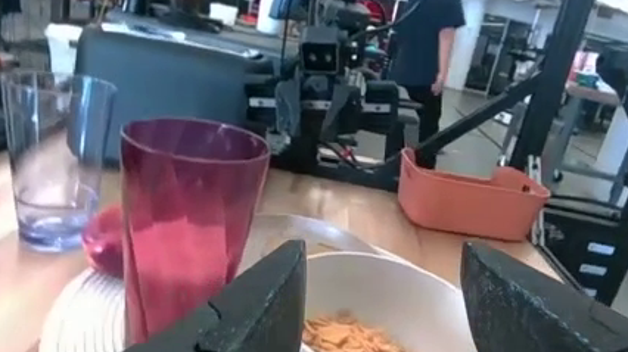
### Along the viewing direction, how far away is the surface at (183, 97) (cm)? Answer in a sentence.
In this image, the depth of the surface at (183, 97) is roughly 59.9 centimeters.

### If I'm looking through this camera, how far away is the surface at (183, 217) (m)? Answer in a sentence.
Along the camera's viewing axis, the surface at (183, 217) is 0.273 meters out.

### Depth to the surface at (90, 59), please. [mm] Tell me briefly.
The depth of the surface at (90, 59) is 587 millimeters.

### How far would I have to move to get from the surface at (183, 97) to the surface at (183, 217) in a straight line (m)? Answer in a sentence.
The actual distance between the surface at (183, 97) and the surface at (183, 217) is close to 0.358 meters.

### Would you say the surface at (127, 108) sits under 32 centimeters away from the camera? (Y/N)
N

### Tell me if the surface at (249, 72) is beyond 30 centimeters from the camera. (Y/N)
Y

